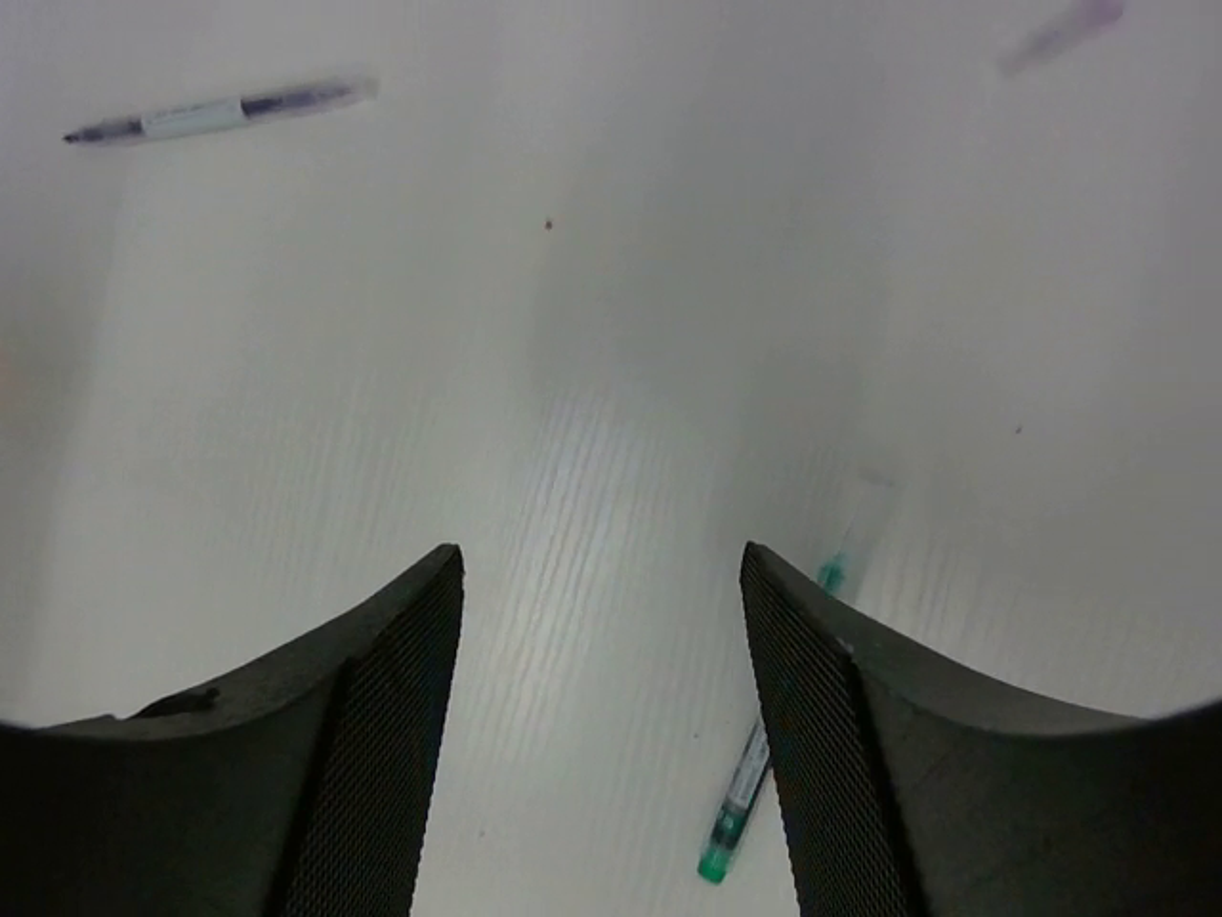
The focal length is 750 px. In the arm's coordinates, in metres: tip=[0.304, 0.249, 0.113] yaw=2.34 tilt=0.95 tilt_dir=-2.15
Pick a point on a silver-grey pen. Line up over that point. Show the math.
Silver-grey pen: pixel (209, 115)
Where the gripper would land: (693, 537)
Offset right in the image ≈ -0.190 m
Offset up in the image ≈ 0.166 m
Image right, in the arm's axes = (cos(yaw), sin(yaw)) = (cos(2.34), sin(2.34)) = (-0.696, 0.718)
Image up, in the arm's axes = (-sin(yaw), cos(yaw)) = (-0.718, -0.696)
Move = offset right × image right + offset up × image up = -0.190 × (-0.696, 0.718) + 0.166 × (-0.718, -0.696) = (0.013, -0.252) m
New position = tip + move = (0.304, 0.249) + (0.013, -0.252) = (0.317, -0.003) m
Length of the move = √(0.013² + (-0.252)²) = 0.252 m
Lined up before the move (within 0.02 m)? 0.252 ≥ 0.02, so no
